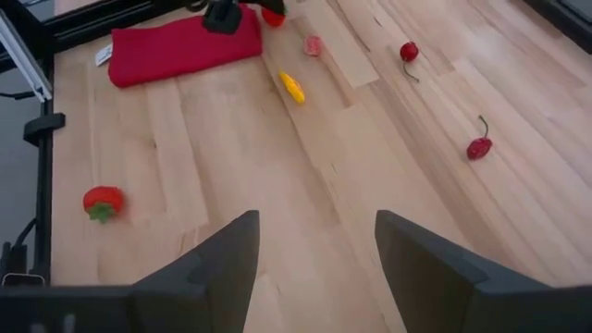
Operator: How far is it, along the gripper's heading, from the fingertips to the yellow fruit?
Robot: 32.6 cm.
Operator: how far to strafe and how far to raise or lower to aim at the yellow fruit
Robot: Left: 1.3 cm, then up: 1.5 cm.
